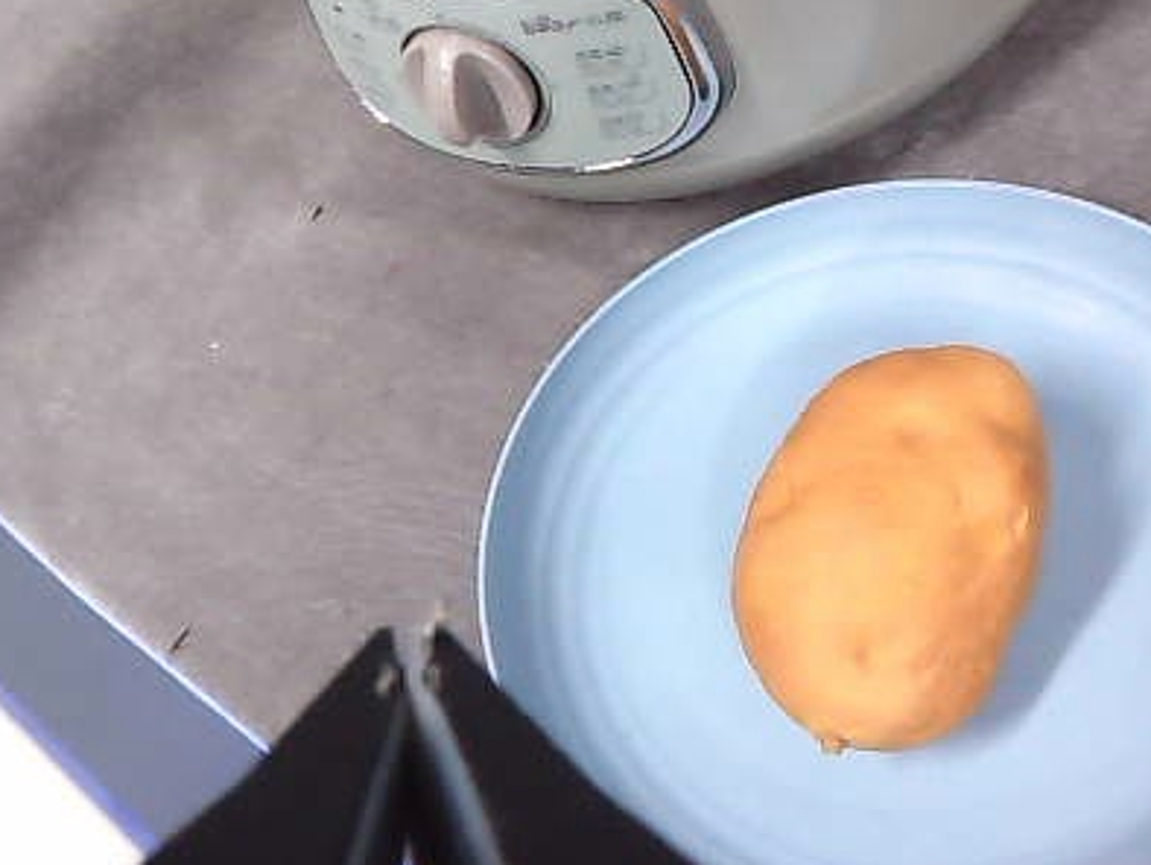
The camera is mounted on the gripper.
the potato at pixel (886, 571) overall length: 3.7 in
